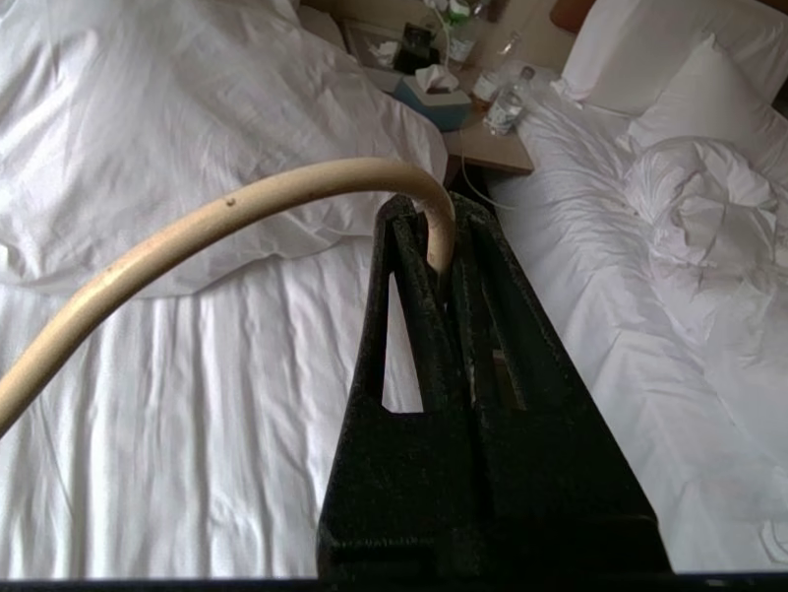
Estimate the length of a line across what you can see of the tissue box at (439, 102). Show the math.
True size ≈ 18.4 cm
Edges: (404, 77), (465, 120)
Size in the image = √((465 − 404)² + (120 − 77)²) = 75 px
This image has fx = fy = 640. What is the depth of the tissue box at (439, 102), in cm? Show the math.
Depth = focal length × true size / size in the image = 640 × 18.4 / 75 = 157.0 cm
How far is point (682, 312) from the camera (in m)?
1.234
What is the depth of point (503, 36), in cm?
180.1
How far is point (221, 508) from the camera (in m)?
0.701
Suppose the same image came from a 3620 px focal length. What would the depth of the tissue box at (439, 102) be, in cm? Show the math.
Depth = focal length × true size / size in the image = 3620 × 18.4 / 75 = 888.1 cm
